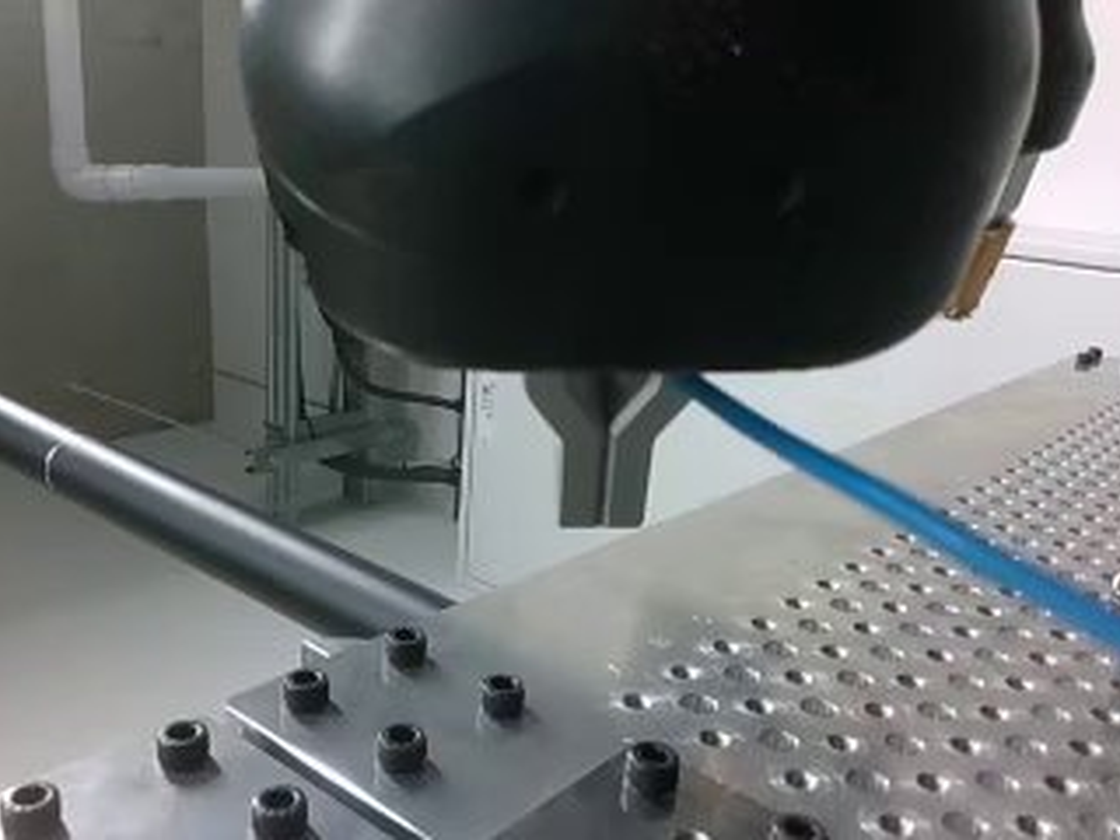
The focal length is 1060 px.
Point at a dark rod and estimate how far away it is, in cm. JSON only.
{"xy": [306, 579], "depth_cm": 36.3}
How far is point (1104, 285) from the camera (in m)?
1.137
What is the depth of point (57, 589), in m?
1.855
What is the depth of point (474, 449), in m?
1.827
